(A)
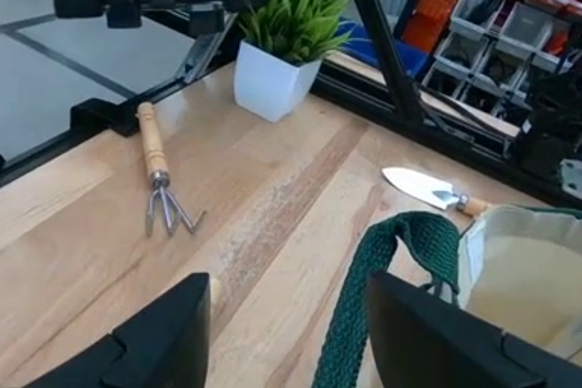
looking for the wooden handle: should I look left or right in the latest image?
Left

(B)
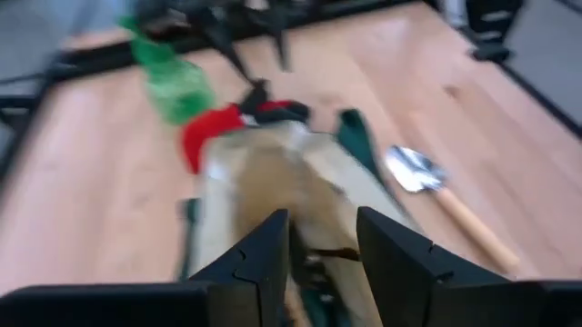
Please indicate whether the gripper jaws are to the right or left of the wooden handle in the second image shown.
Left

